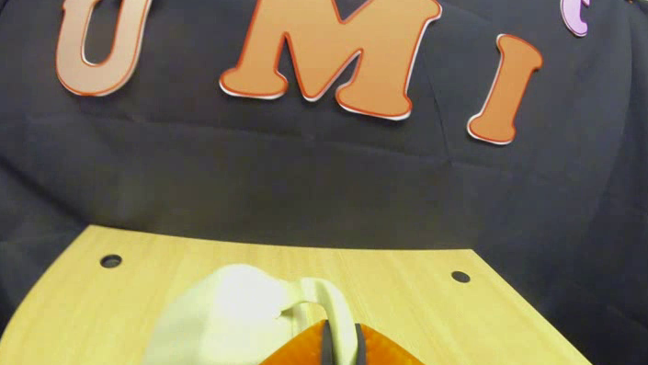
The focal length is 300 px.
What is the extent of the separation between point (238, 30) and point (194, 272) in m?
0.551

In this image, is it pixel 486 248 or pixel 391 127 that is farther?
pixel 486 248

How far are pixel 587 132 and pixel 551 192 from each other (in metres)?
0.227

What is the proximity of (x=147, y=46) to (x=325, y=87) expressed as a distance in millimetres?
366

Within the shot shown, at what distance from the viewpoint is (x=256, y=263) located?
24.87 inches

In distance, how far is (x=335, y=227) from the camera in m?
0.695

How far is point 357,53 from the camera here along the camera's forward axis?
504 mm

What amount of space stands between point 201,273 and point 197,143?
12.05 inches

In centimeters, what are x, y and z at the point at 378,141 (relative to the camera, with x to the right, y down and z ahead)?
(11.3, -10.0, 60.6)

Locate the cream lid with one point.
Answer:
(208,326)

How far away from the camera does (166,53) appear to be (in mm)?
447

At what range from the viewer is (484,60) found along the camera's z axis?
0.551 m

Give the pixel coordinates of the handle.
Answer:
(337,311)

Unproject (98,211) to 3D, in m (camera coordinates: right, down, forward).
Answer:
(-0.573, 0.072, 0.580)

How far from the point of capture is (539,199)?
0.642m

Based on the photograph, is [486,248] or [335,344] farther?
[486,248]

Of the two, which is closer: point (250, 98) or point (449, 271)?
point (250, 98)

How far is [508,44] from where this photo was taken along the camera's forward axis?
52.8cm

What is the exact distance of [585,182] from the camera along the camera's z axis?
22.45 inches
